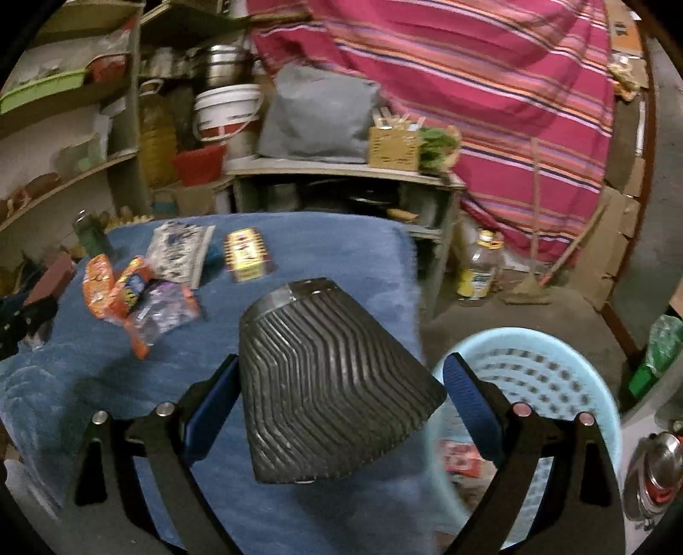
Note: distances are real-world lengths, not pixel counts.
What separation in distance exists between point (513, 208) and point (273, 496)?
1399 mm

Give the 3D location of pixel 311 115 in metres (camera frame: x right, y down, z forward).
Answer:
(-0.105, -0.553, 0.753)

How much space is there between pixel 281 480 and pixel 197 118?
1.300 meters

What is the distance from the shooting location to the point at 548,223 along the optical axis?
1052mm

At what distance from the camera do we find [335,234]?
44.9cm

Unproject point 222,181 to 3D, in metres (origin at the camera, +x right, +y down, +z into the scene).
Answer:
(-0.427, -0.353, 0.819)

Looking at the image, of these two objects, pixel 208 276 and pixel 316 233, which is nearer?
pixel 208 276

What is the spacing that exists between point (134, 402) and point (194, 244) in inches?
9.20

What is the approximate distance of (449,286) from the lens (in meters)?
1.175

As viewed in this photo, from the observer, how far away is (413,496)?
13.1 centimetres

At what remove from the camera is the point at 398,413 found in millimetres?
83

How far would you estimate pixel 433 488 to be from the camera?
13.4 cm

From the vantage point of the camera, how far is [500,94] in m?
0.786

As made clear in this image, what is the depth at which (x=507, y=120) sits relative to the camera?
85.7 centimetres

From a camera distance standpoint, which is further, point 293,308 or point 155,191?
point 155,191

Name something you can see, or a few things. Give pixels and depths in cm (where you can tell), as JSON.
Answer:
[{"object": "clear crumpled wrapper", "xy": [164, 314]}, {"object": "red-and-white wrapper", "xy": [463, 459]}, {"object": "orange snack bag", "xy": [100, 290]}, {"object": "yellow carton", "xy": [248, 256], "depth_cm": 36.4}, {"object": "black ribbed cup-like container", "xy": [329, 384], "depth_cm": 8.6}, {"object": "black-and-white packet", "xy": [179, 252], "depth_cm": 32.7}]

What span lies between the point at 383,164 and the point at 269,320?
781mm

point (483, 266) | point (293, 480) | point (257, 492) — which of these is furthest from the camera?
point (483, 266)
